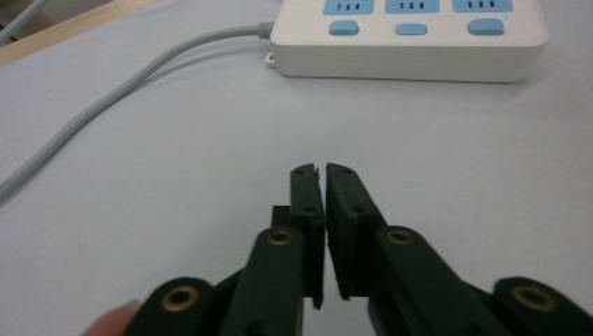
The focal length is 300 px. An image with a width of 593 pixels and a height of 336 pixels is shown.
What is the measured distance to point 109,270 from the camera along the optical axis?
163 mm

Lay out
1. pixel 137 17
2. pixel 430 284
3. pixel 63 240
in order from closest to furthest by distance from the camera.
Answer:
pixel 430 284
pixel 63 240
pixel 137 17

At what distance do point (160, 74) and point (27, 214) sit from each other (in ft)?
0.44

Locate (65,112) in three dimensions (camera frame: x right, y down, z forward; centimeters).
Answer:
(-18.5, -4.4, 24.1)

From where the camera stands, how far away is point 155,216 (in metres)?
0.18

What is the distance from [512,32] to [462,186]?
0.317 ft

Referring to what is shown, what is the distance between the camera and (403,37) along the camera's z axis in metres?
0.19

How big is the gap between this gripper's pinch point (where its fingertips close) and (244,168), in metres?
0.09

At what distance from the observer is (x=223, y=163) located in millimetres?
192

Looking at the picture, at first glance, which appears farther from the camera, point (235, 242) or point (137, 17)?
point (137, 17)

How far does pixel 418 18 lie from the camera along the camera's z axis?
193 millimetres

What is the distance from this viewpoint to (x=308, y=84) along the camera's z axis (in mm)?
220

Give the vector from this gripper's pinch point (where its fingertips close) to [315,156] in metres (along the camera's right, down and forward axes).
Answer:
(0.002, -0.015, 0.073)

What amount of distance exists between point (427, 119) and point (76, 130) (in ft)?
0.83

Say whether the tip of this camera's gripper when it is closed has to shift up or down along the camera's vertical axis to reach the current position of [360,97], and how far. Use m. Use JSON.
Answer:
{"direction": "up", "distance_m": 0.056}

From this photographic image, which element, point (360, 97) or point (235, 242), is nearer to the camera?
point (235, 242)

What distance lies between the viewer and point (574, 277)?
135 millimetres

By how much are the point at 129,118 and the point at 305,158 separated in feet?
0.46

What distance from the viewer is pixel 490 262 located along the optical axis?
0.467ft

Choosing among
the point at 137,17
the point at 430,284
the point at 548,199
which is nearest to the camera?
the point at 430,284

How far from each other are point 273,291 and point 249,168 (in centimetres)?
13.6

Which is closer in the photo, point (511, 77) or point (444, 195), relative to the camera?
point (444, 195)

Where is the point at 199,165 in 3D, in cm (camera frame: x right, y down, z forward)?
(-6.2, -0.2, 19.4)

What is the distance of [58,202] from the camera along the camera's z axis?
0.633 feet

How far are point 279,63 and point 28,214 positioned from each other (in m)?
0.19

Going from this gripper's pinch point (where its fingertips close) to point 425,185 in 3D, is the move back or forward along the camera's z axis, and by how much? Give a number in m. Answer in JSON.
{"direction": "forward", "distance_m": 0.054}

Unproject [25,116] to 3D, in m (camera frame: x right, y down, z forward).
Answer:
(-0.220, -0.042, 0.245)
